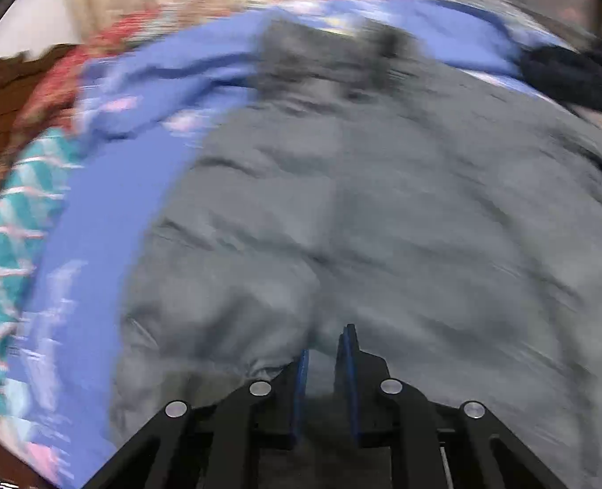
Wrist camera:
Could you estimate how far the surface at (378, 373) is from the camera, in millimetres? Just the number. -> 83
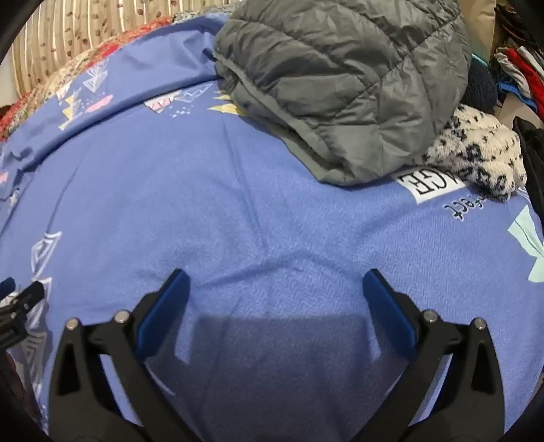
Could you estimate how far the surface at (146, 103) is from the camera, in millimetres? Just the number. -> 320
